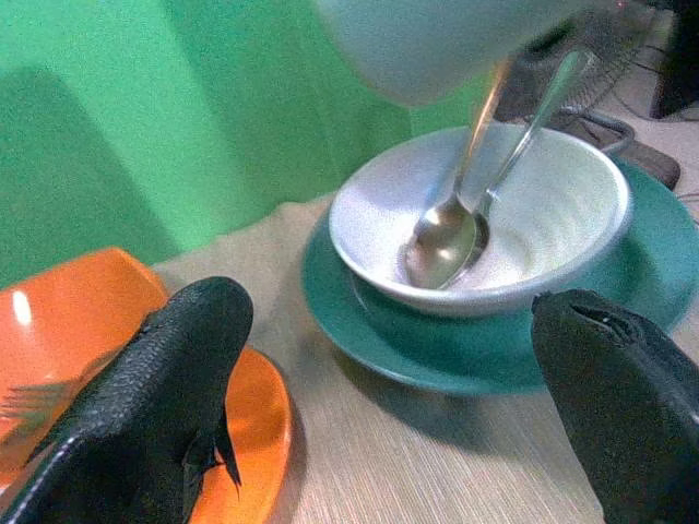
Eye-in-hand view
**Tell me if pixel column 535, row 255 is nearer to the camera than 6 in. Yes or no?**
No

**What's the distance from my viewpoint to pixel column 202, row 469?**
About 77 mm from the camera.

